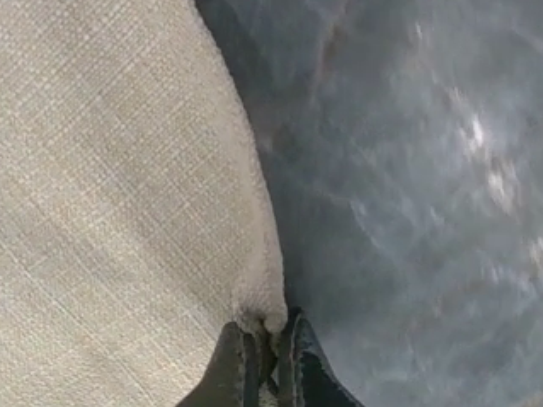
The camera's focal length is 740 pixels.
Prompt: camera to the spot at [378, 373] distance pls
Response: 15.7 cm.

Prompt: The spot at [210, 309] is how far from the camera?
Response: 15.2 cm.

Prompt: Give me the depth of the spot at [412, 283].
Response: 14.8 cm.

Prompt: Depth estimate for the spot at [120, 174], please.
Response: 14.1 cm.

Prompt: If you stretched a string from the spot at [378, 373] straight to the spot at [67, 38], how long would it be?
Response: 9.2 cm.

